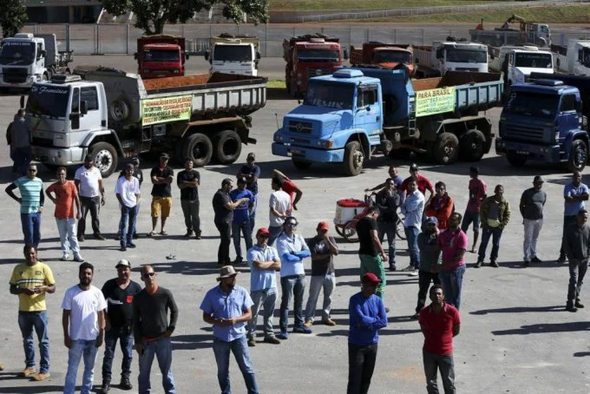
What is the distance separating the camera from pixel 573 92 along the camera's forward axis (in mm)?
30594

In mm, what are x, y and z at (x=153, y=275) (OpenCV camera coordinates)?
(-1544, 856, 12984)

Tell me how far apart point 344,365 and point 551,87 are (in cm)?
1723

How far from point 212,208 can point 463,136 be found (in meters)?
9.63

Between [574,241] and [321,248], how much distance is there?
13.2 feet

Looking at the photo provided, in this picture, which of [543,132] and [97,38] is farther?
[97,38]

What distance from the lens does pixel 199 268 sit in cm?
2000

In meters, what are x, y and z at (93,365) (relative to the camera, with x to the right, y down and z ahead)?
(-2.22, 1.86, 13.16)

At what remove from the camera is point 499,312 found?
1766 cm

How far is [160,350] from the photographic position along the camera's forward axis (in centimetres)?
1306

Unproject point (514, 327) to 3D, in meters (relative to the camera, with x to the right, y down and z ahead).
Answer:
(3.10, 1.85, 16.89)

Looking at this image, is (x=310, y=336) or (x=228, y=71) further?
(x=228, y=71)

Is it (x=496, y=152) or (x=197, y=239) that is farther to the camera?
(x=496, y=152)

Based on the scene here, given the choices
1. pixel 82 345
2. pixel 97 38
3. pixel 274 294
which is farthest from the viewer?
pixel 97 38

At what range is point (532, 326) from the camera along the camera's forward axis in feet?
55.7

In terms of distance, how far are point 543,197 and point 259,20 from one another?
37116mm

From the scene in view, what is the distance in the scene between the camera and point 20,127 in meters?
26.5

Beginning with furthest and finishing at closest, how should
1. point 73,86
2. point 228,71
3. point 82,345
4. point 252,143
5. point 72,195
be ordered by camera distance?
point 228,71 > point 252,143 > point 73,86 > point 72,195 > point 82,345

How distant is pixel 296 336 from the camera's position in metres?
16.2

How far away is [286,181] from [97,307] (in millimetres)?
8179

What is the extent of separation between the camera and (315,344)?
15891mm

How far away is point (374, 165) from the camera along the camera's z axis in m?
31.1

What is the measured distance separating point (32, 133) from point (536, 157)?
12.5 m
